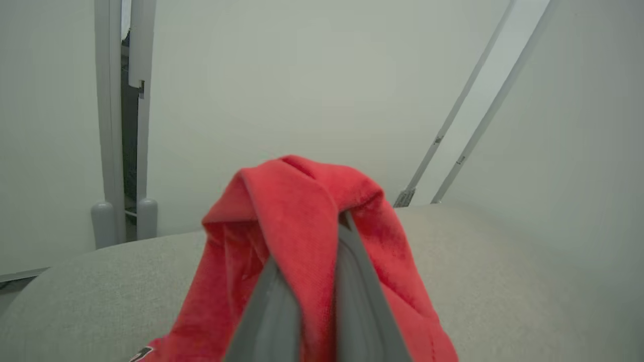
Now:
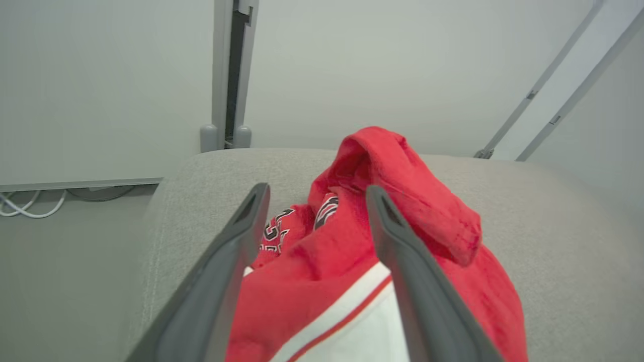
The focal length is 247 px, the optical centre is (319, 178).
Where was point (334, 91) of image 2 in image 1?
[249, 154]
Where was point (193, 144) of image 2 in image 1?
[85, 226]
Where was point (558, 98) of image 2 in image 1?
[460, 142]
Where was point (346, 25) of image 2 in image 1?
[252, 94]
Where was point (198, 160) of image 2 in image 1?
[58, 274]
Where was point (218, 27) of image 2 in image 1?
[102, 103]
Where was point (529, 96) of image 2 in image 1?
[437, 141]
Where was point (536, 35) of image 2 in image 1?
[433, 92]
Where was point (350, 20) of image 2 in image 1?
[255, 90]
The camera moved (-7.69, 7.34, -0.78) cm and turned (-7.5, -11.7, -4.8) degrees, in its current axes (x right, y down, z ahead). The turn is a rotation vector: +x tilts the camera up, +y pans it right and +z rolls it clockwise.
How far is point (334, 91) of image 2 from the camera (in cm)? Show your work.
Match in image 1: (249, 154)
Lens distortion: small
With the camera's turn undone = (249, 154) rotated by (7.5, 11.7, 4.8) degrees = (304, 118)
Shift in x = 304 - 334 = -30 px
Pixels from centre = 304 - 319 = -15 px
Depth = (focal length · move right - pixels from centre · move ahead) / shift = (247 · (-7.69) - (-15) · (-0.78)) / (-30) = (-1899.43 - 11.7) / (-30) = -1911.13 / (-30) = 63.7 cm
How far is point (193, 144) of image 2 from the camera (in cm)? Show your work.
Match in image 1: (85, 226)
Lens distortion: too large to triangulate
Depth by eye ≈ 60.1 cm
